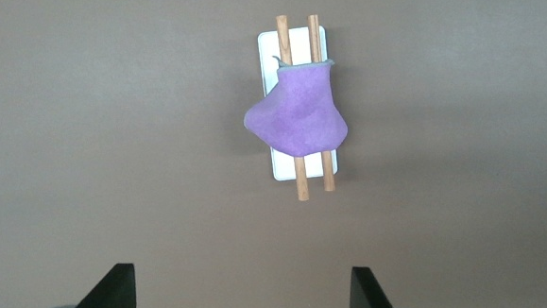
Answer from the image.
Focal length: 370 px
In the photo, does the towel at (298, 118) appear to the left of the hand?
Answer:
no
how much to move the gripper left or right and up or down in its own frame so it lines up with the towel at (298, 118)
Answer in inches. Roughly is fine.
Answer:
2 inches right, 3 inches up
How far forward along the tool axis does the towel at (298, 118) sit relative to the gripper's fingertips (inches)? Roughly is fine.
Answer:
12 inches
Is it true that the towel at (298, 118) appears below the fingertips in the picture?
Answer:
no
